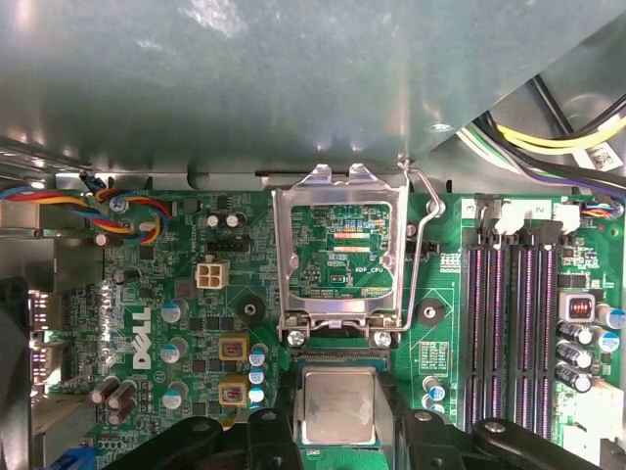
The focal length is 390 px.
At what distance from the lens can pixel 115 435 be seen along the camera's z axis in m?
0.164

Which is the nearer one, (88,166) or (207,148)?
(207,148)

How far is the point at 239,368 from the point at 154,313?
0.043 meters

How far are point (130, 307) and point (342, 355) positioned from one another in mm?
91

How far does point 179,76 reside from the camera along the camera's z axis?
6.3cm

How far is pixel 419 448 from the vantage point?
92 mm

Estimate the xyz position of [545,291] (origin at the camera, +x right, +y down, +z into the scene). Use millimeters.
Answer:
(93, 20, 154)

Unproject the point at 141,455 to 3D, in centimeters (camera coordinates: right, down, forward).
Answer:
(-3.9, 4.9, 8.7)

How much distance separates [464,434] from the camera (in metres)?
0.109

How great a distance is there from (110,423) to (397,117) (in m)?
0.168

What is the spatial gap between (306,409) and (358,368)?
0.086 ft

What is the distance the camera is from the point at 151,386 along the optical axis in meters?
0.163

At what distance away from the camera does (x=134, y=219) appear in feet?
0.530

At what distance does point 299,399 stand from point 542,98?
0.162 metres

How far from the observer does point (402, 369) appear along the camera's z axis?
0.161 m

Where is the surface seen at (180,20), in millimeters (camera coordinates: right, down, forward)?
(-16, -26, 46)

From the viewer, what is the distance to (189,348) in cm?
16.3

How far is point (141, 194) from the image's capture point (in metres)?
0.161

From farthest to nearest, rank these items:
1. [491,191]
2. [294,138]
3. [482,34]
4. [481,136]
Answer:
[491,191] > [481,136] > [294,138] > [482,34]

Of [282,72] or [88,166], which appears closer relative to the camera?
[282,72]

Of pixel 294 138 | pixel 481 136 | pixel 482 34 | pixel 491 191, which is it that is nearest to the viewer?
pixel 482 34

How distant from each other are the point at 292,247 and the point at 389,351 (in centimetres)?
6.1

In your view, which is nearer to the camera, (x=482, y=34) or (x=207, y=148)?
(x=482, y=34)
